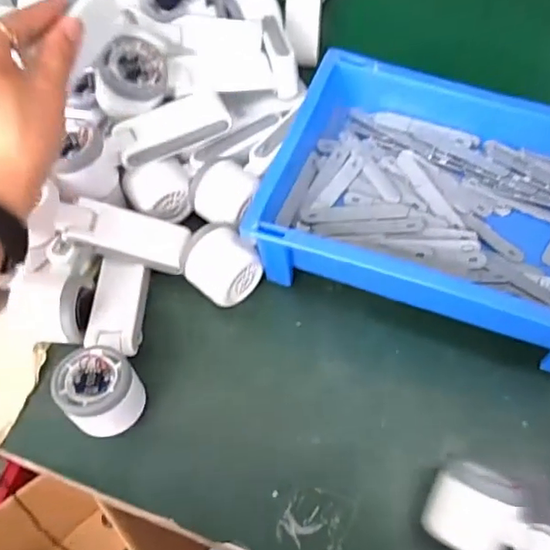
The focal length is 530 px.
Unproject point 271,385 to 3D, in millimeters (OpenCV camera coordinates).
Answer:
(-2, 97, 454)

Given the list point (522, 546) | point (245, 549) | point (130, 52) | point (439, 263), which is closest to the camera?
point (522, 546)

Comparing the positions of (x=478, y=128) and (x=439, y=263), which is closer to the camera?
(x=439, y=263)

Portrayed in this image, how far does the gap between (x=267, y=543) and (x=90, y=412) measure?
0.545ft

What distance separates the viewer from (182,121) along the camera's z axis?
50.0 cm

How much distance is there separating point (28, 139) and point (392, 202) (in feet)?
0.96

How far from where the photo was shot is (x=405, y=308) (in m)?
0.47

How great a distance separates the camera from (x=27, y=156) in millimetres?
353

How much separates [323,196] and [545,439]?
0.939 ft

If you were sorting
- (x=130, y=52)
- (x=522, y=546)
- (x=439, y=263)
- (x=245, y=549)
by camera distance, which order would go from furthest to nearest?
(x=130, y=52) > (x=439, y=263) > (x=245, y=549) > (x=522, y=546)

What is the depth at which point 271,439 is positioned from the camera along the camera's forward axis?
43.2 centimetres

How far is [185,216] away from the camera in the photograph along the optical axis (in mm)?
521

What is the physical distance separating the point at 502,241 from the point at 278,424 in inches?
9.98

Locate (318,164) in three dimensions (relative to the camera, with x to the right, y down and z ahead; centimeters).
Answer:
(4.4, -10.2, 51.3)

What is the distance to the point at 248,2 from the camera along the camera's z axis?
62.9cm

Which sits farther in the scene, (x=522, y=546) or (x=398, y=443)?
(x=398, y=443)

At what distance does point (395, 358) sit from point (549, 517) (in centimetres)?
17.2

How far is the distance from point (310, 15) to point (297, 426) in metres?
0.47

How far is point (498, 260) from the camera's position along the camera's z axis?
1.463ft

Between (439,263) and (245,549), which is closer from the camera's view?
(245,549)

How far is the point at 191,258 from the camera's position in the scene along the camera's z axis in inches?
18.17

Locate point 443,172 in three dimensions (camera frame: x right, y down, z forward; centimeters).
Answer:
(15.8, -9.3, 49.2)

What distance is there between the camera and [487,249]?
45.7 centimetres
